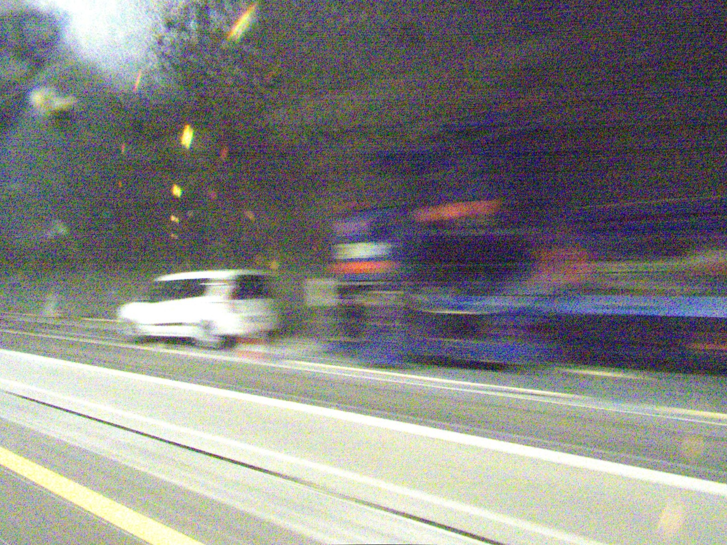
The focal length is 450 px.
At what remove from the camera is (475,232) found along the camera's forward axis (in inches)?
319

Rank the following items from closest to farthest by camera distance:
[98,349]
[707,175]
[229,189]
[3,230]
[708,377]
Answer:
[708,377] → [707,175] → [98,349] → [229,189] → [3,230]

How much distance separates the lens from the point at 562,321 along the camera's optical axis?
7189mm

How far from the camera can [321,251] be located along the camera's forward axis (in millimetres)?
13114

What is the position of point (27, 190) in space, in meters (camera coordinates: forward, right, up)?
(19.80, -14.36, 3.39)

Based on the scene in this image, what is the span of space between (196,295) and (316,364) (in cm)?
397

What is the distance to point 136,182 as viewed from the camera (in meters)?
16.1

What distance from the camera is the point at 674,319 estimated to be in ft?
20.3

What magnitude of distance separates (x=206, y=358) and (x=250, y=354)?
0.98m

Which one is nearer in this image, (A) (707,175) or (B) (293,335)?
(A) (707,175)

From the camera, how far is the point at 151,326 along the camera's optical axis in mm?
11673

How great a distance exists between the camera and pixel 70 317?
66.8ft

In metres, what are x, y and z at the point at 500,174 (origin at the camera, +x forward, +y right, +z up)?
(8.23, 2.56, 1.76)

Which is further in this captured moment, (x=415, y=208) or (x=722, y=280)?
(x=415, y=208)

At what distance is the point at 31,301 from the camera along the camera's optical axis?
24194 mm

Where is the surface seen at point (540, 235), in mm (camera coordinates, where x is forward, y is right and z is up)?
(7619, 3067, 621)

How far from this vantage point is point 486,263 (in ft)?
28.3

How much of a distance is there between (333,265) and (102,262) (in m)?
12.8

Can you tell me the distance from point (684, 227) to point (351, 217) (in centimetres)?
582

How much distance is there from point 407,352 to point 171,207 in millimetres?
11351

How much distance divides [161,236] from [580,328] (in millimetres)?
15070

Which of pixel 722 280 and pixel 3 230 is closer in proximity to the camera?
pixel 722 280

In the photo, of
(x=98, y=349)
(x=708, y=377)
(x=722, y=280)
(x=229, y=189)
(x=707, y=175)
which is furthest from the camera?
(x=229, y=189)
